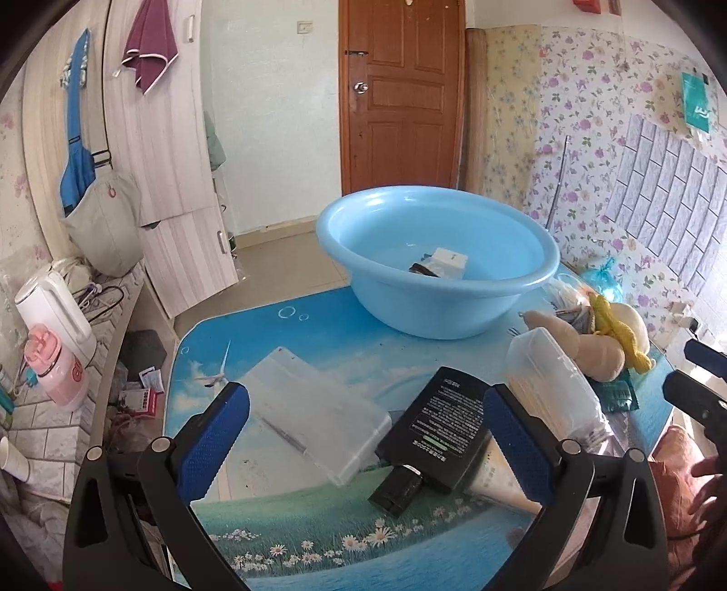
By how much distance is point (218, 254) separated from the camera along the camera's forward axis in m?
0.96

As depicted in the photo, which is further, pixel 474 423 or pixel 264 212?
pixel 264 212

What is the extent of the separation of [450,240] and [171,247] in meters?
0.91

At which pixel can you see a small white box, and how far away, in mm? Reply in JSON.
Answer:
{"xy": [448, 261], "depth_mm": 336}

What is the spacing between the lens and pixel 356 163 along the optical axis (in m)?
1.54

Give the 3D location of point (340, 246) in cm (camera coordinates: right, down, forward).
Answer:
(-2.0, -4.6, 21.9)

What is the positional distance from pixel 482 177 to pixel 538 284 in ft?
6.12

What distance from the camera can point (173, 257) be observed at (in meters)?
0.82

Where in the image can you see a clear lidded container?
[552, 382]

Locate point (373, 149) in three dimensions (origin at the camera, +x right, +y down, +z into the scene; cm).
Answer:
(4.9, -94.2, 151.1)

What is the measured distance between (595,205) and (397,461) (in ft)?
5.09

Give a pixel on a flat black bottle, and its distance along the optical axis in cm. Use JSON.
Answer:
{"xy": [434, 430], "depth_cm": 16.9}

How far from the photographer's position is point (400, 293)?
0.22 metres

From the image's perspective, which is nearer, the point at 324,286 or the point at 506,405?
the point at 506,405

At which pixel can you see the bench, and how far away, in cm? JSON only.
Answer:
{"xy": [291, 514], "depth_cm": 14.2}

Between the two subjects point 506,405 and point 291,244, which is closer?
point 506,405

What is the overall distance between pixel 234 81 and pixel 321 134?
0.60 metres

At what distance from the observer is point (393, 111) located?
1388mm

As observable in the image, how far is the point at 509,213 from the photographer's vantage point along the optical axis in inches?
12.28

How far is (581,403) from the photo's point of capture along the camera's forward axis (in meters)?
0.13

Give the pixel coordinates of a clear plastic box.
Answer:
(318, 418)

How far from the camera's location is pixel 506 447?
0.265 ft
